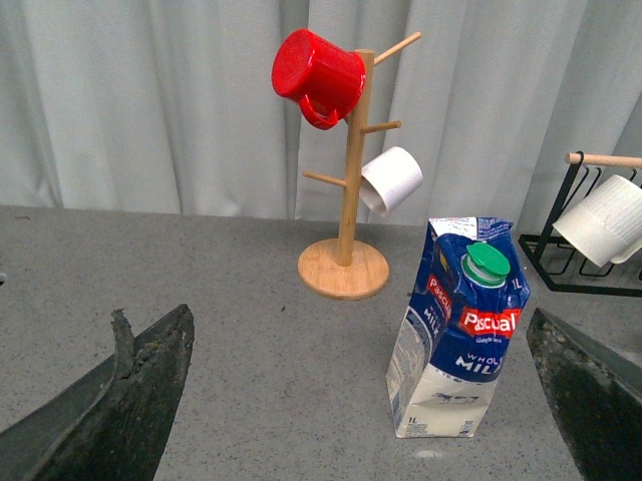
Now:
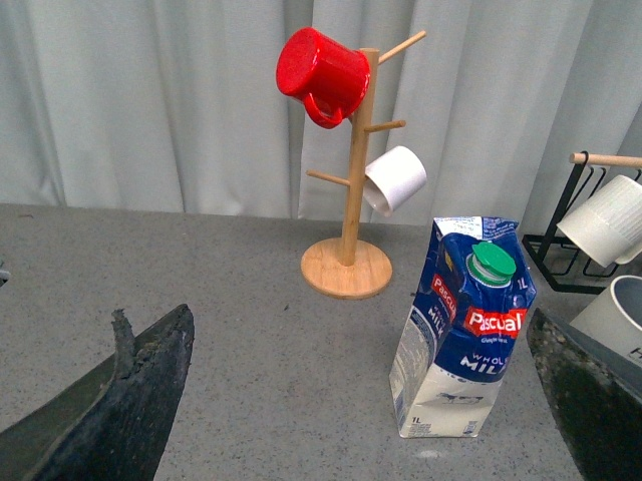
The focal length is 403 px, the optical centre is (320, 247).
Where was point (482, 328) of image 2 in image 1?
[476, 328]
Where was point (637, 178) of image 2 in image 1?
[632, 178]
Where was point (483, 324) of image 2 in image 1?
[477, 324]
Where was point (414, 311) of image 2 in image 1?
[410, 311]
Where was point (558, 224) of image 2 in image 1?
[554, 224]
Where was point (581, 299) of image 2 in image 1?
[577, 298]
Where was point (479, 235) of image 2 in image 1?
[474, 236]
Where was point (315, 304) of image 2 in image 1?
[312, 304]
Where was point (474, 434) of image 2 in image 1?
[471, 434]
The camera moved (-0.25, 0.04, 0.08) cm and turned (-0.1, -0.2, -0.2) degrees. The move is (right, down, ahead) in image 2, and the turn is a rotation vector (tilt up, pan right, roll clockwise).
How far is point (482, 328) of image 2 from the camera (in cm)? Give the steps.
Same point in image 1: (476, 328)
Lens distortion: small
Corrected for the turn = (476, 328) rotated by (0.1, 0.2, 0.2) degrees = (477, 328)
Disparity in x = 477 - 482 = -5 px, too small to triangulate
Depth: about 27.3 cm
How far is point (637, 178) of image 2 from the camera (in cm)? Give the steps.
Same point in image 1: (632, 178)
Lens distortion: small
Corrected for the turn = (632, 178) rotated by (0.1, 0.2, 0.2) degrees = (635, 178)
Disparity in x = 635 - 637 = -2 px, too small to triangulate
Depth: about 54.2 cm
